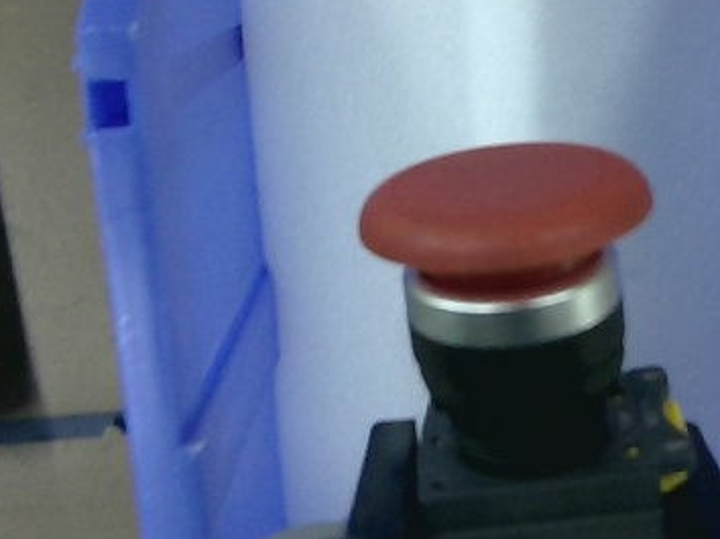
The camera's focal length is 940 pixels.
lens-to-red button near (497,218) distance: 13 cm
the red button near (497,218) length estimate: 4 cm
